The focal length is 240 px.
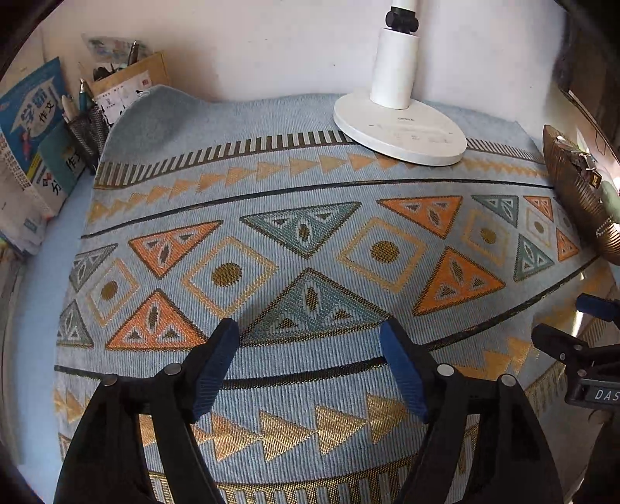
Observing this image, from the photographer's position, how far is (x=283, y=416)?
0.322 ft

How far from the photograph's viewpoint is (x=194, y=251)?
14.8cm

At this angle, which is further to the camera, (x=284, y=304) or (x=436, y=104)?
(x=436, y=104)

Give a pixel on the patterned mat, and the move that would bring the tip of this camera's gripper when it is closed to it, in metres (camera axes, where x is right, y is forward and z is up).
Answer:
(310, 202), offset (0.002, 0.037, 0.076)

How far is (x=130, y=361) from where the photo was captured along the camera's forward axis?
10.7 cm

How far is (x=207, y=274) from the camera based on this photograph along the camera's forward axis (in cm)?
13.9

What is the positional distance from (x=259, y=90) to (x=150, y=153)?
165 millimetres

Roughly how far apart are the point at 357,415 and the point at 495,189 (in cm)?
24.2

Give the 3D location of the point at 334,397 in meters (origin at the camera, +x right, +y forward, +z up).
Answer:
(0.013, 0.103, -0.068)

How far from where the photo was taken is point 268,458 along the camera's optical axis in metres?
0.086

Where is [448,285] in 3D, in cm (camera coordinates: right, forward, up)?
(9.0, 13.2, -1.7)

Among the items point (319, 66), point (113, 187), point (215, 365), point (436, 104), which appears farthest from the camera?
point (436, 104)

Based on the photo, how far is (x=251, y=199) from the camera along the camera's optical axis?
170mm

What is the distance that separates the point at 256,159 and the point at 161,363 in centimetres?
17.7

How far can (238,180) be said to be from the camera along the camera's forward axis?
18.2 centimetres

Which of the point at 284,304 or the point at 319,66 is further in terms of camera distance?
the point at 319,66

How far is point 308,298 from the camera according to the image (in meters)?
0.131

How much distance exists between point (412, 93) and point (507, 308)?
32.6cm
